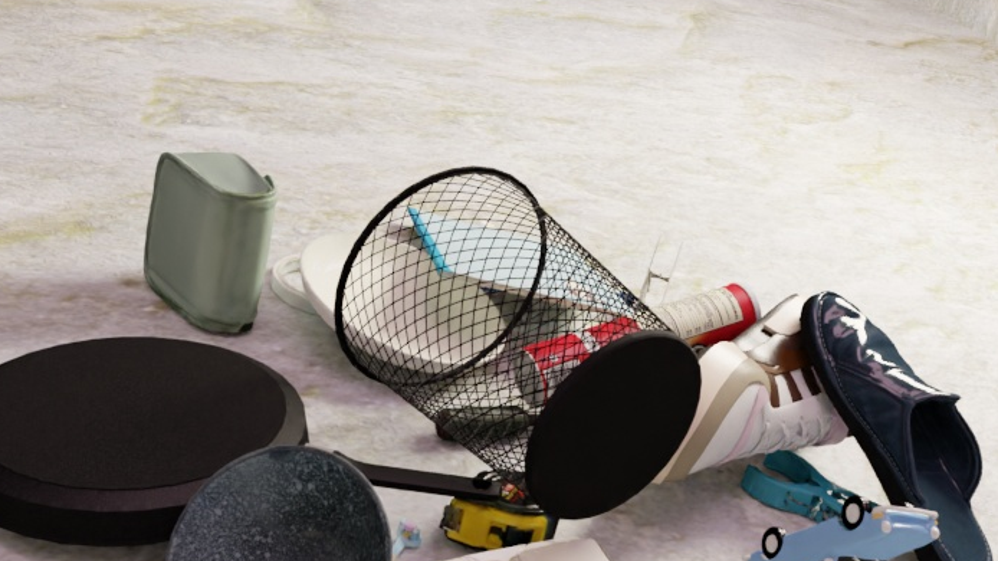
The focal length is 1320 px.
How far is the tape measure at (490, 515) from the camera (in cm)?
91.1
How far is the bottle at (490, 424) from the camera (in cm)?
102.7
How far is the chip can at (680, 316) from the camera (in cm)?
109.9
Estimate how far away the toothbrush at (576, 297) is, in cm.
126.9
